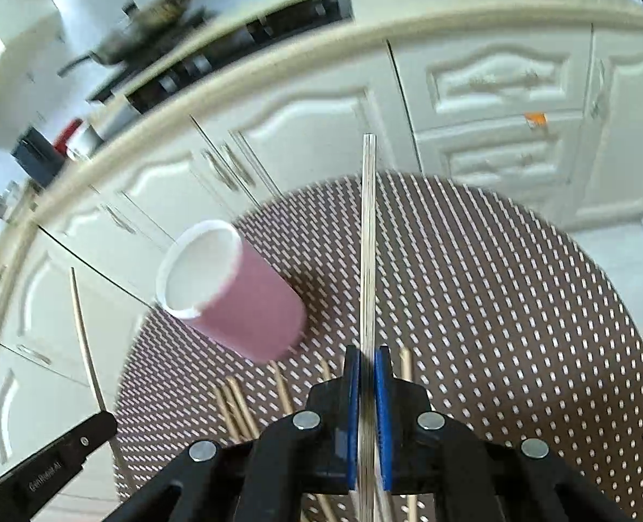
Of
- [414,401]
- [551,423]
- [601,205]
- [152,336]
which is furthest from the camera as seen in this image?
[601,205]

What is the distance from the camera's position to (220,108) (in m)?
0.584

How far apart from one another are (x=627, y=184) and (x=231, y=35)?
112.5 centimetres

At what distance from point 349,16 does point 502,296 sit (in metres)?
0.562

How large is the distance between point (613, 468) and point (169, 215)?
0.991m

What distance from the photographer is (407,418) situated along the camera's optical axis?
72 millimetres

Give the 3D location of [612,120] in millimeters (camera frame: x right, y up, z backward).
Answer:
(648, 338, -494)

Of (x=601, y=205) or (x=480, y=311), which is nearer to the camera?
(x=480, y=311)

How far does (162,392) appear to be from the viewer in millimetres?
326

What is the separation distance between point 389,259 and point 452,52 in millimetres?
428

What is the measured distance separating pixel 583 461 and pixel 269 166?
731mm

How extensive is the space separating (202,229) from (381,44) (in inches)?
17.24

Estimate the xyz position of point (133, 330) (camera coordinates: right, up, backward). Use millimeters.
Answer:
(-803, -279, -1233)

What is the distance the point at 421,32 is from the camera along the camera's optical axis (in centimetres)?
43.9

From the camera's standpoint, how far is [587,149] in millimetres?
582

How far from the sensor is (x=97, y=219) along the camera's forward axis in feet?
2.789

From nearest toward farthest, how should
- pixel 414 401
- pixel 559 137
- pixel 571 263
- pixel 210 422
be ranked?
pixel 414 401, pixel 571 263, pixel 210 422, pixel 559 137

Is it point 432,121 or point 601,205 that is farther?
point 601,205

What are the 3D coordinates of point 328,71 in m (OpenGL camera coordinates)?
(0.003, 0.333, -0.520)

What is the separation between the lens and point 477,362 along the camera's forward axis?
22.2 centimetres

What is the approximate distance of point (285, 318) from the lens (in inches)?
10.76

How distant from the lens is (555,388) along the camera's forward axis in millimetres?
186

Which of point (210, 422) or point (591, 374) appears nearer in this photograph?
point (591, 374)
